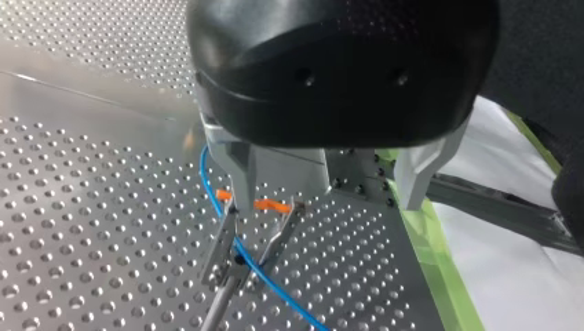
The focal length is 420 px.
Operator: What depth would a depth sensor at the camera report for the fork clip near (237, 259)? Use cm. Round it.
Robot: About 20 cm
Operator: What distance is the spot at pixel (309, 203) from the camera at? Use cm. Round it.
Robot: About 45 cm
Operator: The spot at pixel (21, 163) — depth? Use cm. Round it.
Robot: About 35 cm
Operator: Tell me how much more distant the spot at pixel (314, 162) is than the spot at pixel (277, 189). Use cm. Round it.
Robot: About 7 cm
